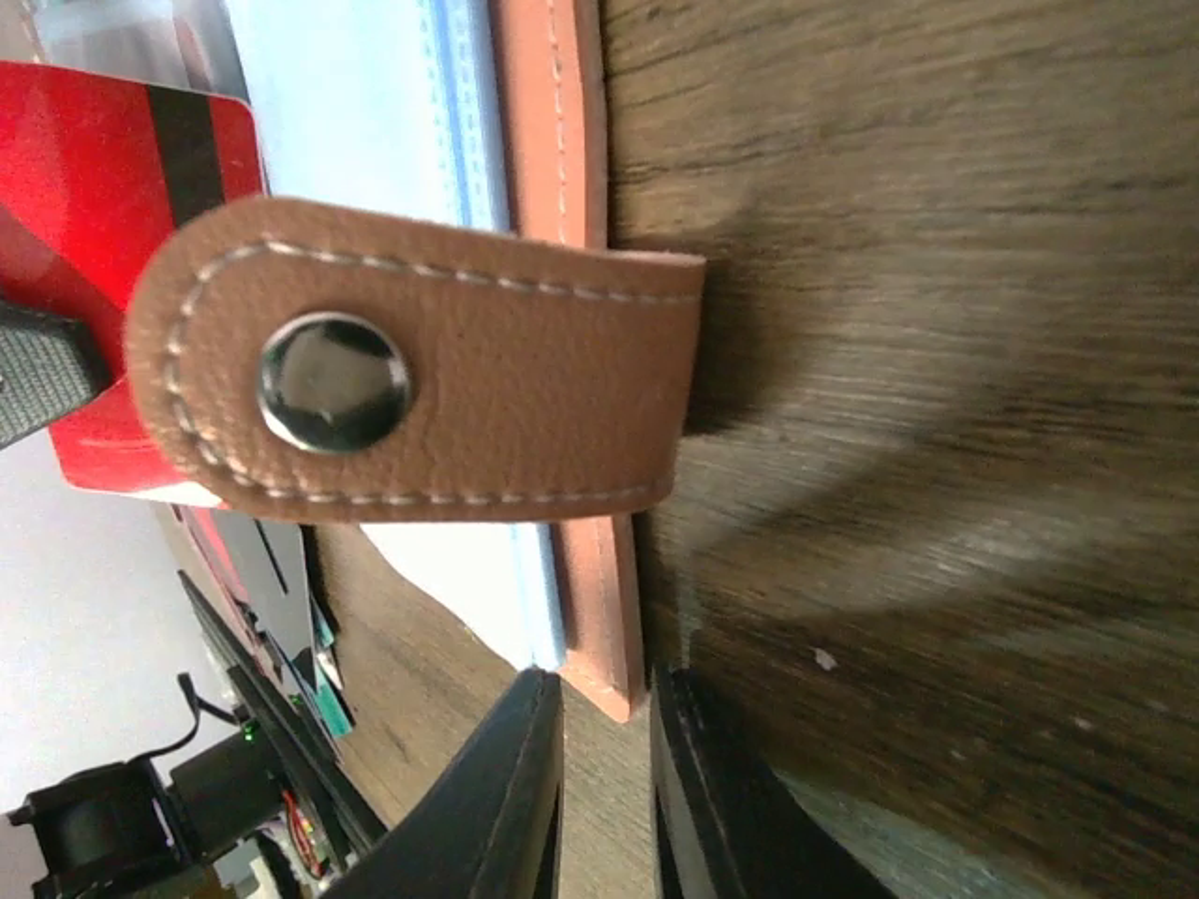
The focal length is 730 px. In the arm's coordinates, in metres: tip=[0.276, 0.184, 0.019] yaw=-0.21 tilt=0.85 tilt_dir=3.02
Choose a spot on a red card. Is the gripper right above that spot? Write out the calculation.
Red card: pixel (109, 160)
Going straight down, the gripper lands at: (625, 700)
Gap right in the image ≈ -0.106 m
Gap up in the image ≈ 0.060 m
Image right, in the arm's axes = (cos(yaw), sin(yaw)) = (cos(-0.21), sin(-0.21)) = (0.978, -0.208)
Image up, in the arm's axes = (-sin(yaw), cos(yaw)) = (0.208, 0.978)
Move = gap right * image right + gap up * image up = -0.106 * (0.978, -0.208) + 0.060 * (0.208, 0.978) = (-0.091, 0.081) m
Goal = tip + move = (0.276, 0.184) + (-0.091, 0.081) = (0.185, 0.265) m
Distance to move = sqrt((-0.091)^2 + 0.081^2) = 0.122 m
Lined up (within 0.02 m)? 0.122 >= 0.02, so no
